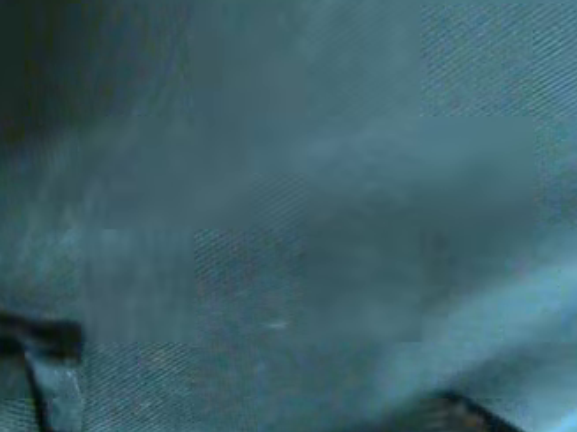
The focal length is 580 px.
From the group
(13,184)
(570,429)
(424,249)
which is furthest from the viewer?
(570,429)

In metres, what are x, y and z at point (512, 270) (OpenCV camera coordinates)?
(0.039, 0.010, 0.109)

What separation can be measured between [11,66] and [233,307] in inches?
2.09

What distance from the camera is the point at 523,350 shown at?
0.12 metres

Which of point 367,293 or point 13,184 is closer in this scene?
point 13,184

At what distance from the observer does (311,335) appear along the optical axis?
106 mm

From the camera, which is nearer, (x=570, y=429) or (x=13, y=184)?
(x=13, y=184)

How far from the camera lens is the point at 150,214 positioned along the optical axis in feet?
0.29

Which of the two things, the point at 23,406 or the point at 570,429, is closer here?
the point at 23,406

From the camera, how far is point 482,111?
0.09 meters

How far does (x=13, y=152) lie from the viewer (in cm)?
8.0

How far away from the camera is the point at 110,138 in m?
0.08

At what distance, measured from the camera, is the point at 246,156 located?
0.288 feet

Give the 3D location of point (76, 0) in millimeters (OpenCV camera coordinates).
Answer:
(-28, -29, 73)

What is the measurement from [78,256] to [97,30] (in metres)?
0.04

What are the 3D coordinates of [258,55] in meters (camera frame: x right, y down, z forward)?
(-0.004, -0.023, 0.082)

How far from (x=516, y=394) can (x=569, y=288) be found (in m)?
0.03

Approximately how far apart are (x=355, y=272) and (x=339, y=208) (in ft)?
0.04

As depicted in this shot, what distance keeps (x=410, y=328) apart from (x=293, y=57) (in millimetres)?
55

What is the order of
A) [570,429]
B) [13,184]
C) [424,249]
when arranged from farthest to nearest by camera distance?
1. [570,429]
2. [424,249]
3. [13,184]

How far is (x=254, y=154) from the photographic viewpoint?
8.8 centimetres

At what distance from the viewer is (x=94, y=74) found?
0.08 m

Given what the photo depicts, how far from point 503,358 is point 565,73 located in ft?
0.18
